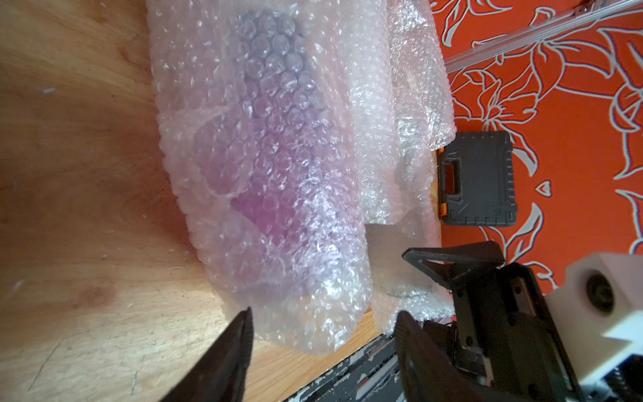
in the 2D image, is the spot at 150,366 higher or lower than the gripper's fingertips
lower
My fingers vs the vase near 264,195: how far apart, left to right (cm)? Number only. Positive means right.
-3.1
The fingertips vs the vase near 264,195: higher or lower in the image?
lower
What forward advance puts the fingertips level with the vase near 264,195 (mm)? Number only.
42
